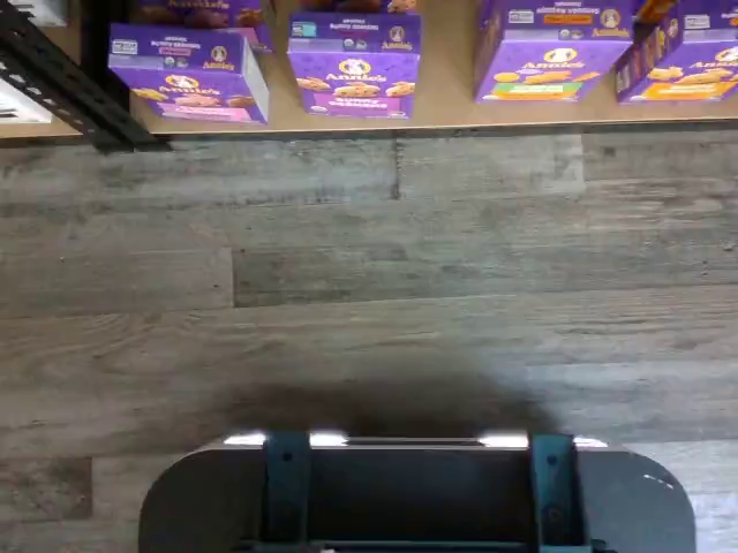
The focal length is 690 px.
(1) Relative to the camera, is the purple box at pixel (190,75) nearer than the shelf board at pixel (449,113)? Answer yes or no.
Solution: yes
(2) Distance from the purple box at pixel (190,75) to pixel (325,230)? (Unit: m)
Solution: 0.313
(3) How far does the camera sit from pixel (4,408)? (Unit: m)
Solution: 0.965
